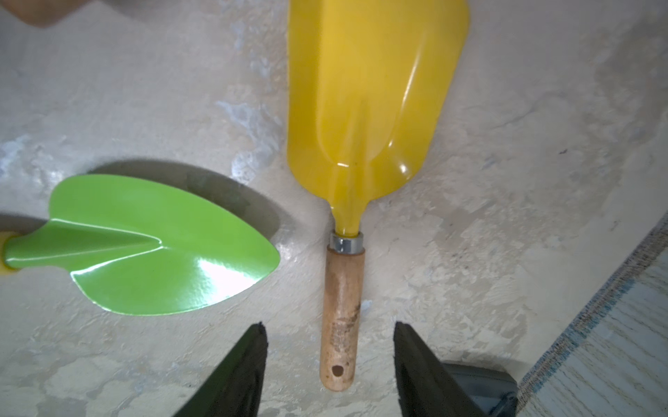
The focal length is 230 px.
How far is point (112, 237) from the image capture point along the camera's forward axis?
0.11m

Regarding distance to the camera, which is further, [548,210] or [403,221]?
[548,210]

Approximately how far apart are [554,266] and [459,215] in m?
0.11

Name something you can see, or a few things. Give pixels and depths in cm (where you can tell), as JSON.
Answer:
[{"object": "yellow handle", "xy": [6, 256]}, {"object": "wooden handle", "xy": [343, 306], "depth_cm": 12.9}]

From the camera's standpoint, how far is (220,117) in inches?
4.29

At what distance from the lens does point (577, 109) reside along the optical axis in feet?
0.47

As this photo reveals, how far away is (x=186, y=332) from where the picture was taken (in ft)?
0.48

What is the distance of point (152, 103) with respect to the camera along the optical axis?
102mm

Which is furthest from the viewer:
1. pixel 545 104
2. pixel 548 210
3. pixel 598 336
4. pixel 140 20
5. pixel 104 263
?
pixel 598 336

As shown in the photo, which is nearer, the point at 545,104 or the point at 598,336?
the point at 545,104

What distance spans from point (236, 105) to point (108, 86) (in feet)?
0.16

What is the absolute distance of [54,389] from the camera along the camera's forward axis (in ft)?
0.47

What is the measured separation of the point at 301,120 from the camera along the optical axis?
109 mm

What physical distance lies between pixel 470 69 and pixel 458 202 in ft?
0.23

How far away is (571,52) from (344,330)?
193 millimetres

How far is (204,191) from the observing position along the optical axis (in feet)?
0.39

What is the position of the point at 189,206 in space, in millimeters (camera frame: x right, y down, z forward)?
(-66, 0, 111)

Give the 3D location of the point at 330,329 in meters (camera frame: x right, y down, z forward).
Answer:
(0.001, 0.065, 0.133)
